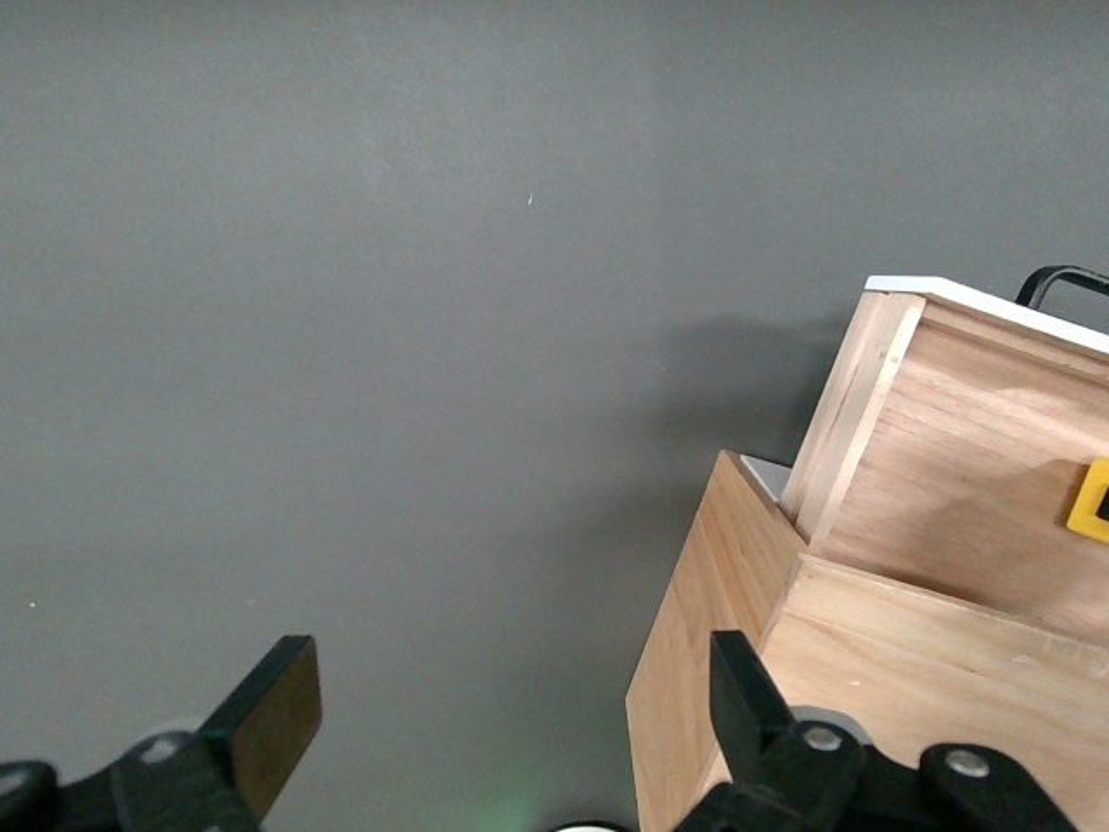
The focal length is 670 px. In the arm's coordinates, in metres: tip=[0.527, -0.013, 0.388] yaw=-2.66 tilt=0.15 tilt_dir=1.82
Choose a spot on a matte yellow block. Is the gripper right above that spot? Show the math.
Matte yellow block: at (1083, 520)
Where the gripper would land: (563, 388)
Gap right in the picture ≈ 0.329 m
Gap up in the picture ≈ -0.061 m
Picture right, in the arm's axes = (cos(yaw), sin(yaw)) = (cos(-2.66), sin(-2.66)) = (-0.886, -0.463)
Picture up, in the arm's axes = (-sin(yaw), cos(yaw)) = (0.463, -0.886)
Move = gap right · picture right + gap up · picture up = 0.329 · (-0.886, -0.463) + (-0.061) · (0.463, -0.886) = (-0.320, -0.098) m
Goal = tip + move = (0.527, -0.013) + (-0.320, -0.098) = (0.207, -0.111) m
Distance to move = √((-0.320)² + (-0.098)²) = 0.335 m
Lined up (within 0.02 m)? 0.335 ≥ 0.02, so no
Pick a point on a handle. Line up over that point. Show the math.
Handle: at (1042, 278)
Where the gripper would land: (563, 388)
Gap right in the picture ≈ 0.275 m
Gap up in the picture ≈ 0.088 m
Picture right, in the arm's axes = (cos(yaw), sin(yaw)) = (cos(-2.66), sin(-2.66)) = (-0.886, -0.463)
Picture up, in the arm's axes = (-sin(yaw), cos(yaw)) = (0.463, -0.886)
Move = gap right · picture right + gap up · picture up = 0.275 · (-0.886, -0.463) + 0.088 · (0.463, -0.886) = (-0.203, -0.205) m
Goal = tip + move = (0.527, -0.013) + (-0.203, -0.205) = (0.324, -0.218) m
Distance to move = √((-0.203)² + (-0.205)²) = 0.289 m
Lined up to begin with (within 0.02 m)? 0.289 ≥ 0.02, so no
